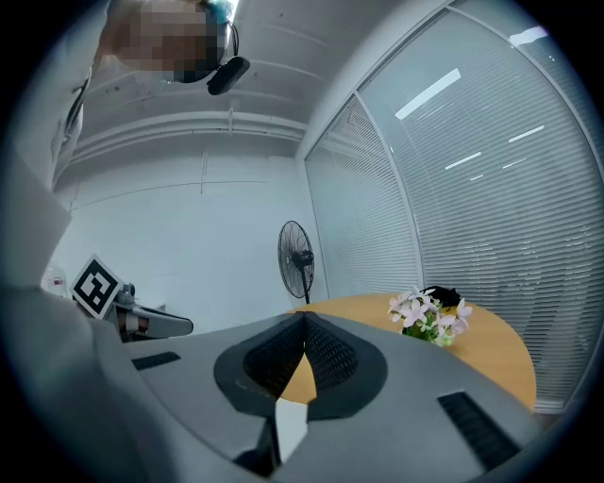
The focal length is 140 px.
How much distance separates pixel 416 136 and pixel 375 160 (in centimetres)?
34.9

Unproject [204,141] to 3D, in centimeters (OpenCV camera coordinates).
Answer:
(-147.9, -148.3, 161.0)

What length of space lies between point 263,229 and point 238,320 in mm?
1125

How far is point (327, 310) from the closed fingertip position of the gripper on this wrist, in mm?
731

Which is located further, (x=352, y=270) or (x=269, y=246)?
(x=269, y=246)

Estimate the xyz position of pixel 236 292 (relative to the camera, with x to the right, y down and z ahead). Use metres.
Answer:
(-0.765, 0.601, 1.482)

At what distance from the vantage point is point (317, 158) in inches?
63.16

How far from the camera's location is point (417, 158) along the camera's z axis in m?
0.645

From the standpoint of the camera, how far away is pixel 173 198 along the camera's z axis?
1356mm

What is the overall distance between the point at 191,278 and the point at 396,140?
7.379 feet

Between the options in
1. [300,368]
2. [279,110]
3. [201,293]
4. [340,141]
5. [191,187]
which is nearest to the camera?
[300,368]

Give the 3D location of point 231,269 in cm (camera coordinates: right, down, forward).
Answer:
(-82.0, 33.2, 150.8)

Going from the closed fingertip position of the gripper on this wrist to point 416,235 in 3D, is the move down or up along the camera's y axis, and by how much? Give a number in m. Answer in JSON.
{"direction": "up", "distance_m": 0.083}

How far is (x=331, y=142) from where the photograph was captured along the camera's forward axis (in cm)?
133.8

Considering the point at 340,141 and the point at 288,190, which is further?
the point at 288,190

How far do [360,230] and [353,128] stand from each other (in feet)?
3.023

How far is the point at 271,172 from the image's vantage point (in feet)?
6.287

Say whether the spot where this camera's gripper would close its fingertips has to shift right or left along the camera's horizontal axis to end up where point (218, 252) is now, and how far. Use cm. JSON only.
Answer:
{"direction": "left", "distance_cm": 96.6}

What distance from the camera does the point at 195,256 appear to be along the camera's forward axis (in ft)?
4.523

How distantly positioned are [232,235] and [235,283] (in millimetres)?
560

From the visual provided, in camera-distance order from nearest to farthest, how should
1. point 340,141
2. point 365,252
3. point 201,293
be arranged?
1. point 365,252
2. point 340,141
3. point 201,293

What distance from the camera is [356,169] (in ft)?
3.629

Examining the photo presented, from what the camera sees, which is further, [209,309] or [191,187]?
[191,187]

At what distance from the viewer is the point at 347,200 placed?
124.5cm

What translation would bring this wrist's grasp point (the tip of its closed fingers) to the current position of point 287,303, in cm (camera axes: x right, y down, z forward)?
(-19.2, 72.2, 155.2)

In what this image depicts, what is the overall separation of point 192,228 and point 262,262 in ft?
3.039

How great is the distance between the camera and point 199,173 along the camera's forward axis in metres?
1.531
